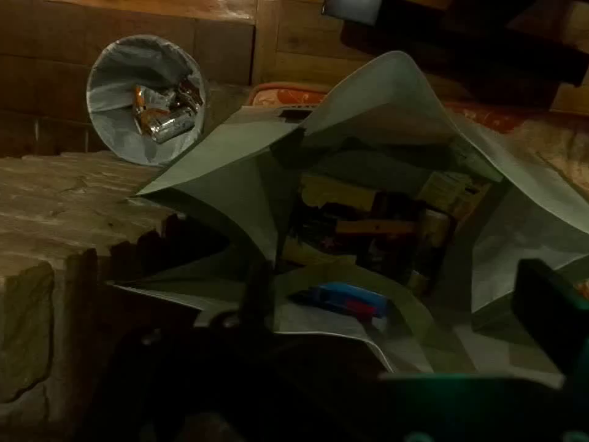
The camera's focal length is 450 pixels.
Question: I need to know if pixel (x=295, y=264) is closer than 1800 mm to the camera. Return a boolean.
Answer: True

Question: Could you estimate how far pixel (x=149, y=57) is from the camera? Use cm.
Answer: Relative to the camera, pixel (x=149, y=57) sits at a depth of 113.3 cm.

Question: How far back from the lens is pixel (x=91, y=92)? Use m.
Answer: The distance from the camera to pixel (x=91, y=92) is 1.097 m.

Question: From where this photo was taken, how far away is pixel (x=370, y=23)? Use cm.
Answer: From where the picture was taken, pixel (x=370, y=23) is about 101.0 cm away.

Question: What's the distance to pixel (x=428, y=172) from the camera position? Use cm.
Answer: The camera sees pixel (x=428, y=172) at a depth of 76.1 cm.

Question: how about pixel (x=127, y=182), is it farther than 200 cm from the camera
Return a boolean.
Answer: False

